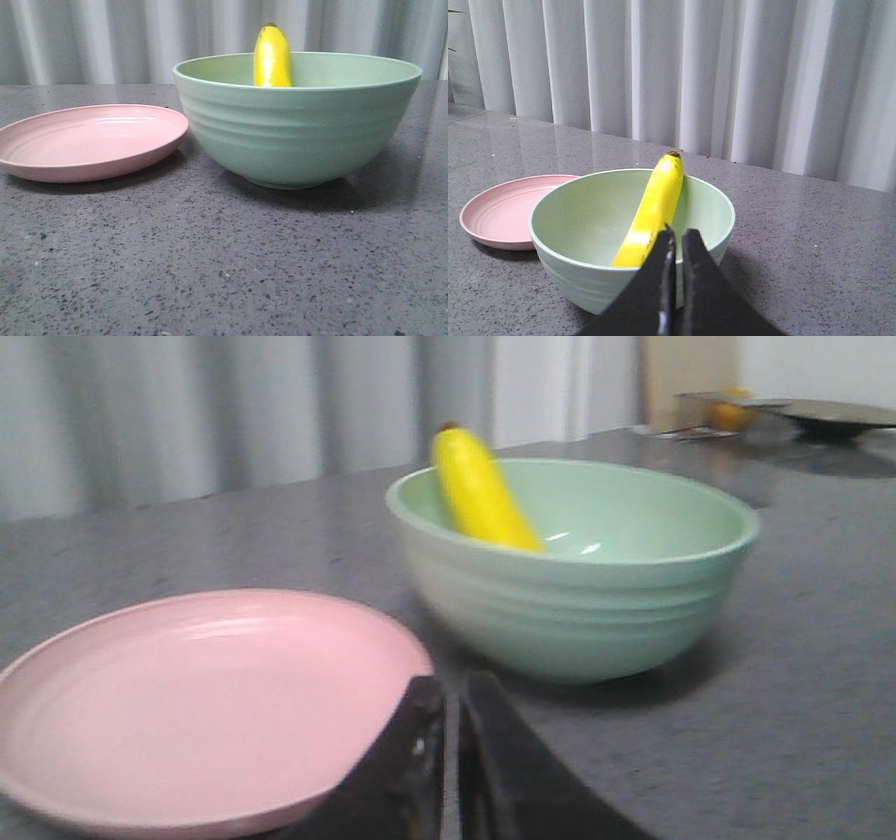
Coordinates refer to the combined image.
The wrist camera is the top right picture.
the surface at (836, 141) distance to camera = 64.4 cm
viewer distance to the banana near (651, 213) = 35.6 cm
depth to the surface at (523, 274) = 38.0 cm
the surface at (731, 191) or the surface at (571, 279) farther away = the surface at (731, 191)
